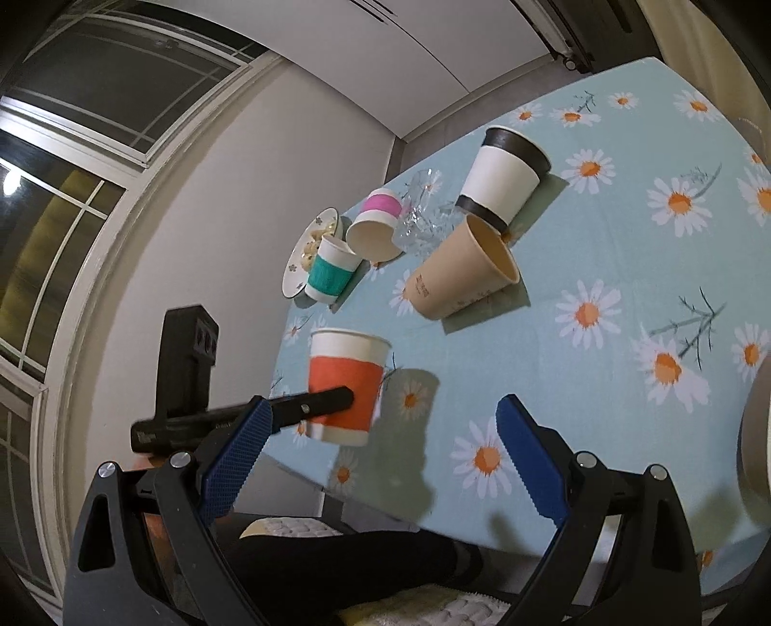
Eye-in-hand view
### From the camera, which is not to the right of the other, the orange-sleeved cup seen at (343,357) or the brown paper cup seen at (472,264)?
Options: the brown paper cup | the orange-sleeved cup
the orange-sleeved cup

### If the robot exchanged the positions of the orange-sleeved cup seen at (343,357) and the brown paper cup seen at (472,264), would the orange-sleeved cup seen at (343,357) appear on the left or right of the brown paper cup seen at (472,264)?
Options: right | left
right

